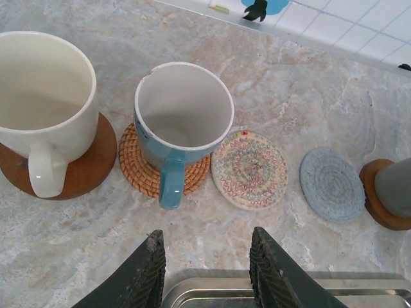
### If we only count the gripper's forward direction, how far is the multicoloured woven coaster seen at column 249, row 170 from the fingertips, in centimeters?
20.5 cm

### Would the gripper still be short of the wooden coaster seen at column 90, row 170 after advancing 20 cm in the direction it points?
no

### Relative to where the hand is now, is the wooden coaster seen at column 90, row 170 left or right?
left

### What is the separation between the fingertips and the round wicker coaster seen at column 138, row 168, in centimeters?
19.9 cm

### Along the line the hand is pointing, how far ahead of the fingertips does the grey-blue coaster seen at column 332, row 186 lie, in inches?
8.8 in

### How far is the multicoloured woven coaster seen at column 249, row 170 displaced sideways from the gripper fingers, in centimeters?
5.4 cm right

